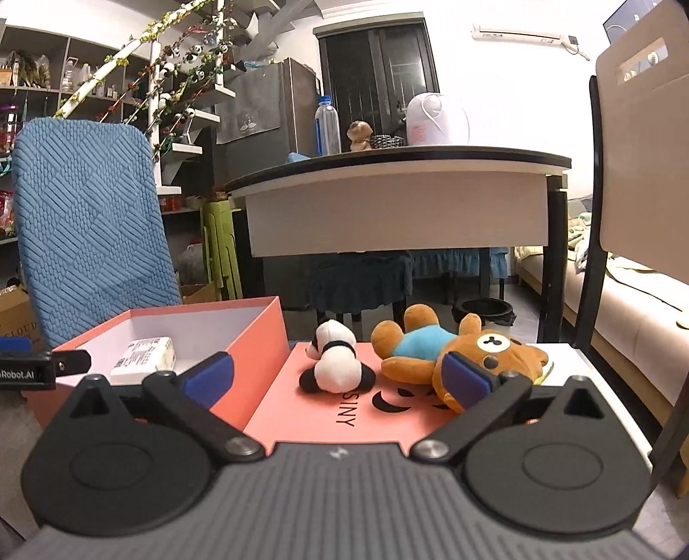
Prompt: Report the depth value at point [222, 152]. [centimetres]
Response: 209.5

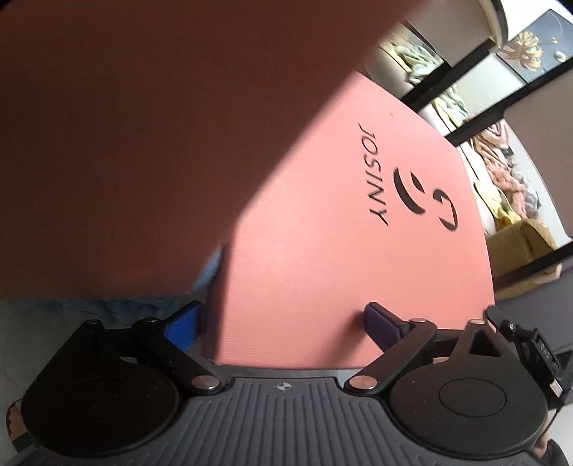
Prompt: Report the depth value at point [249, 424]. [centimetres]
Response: 4.7

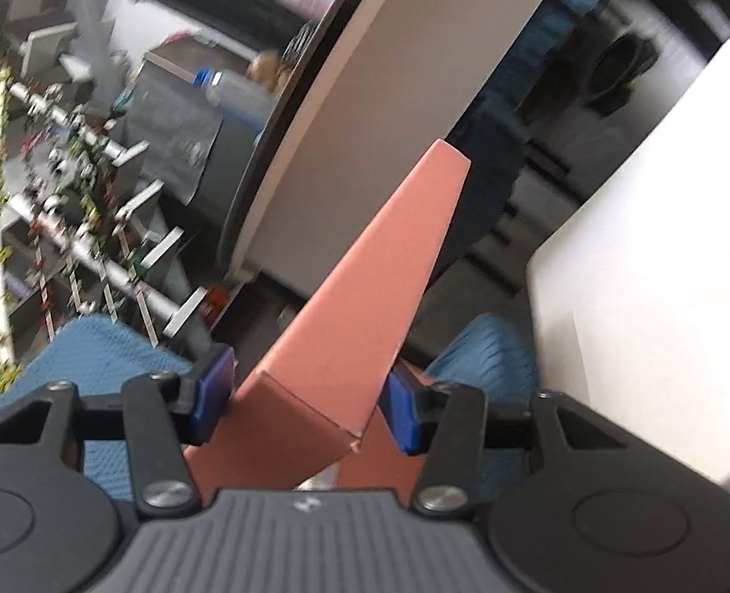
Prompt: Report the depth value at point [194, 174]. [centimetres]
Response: 212.2

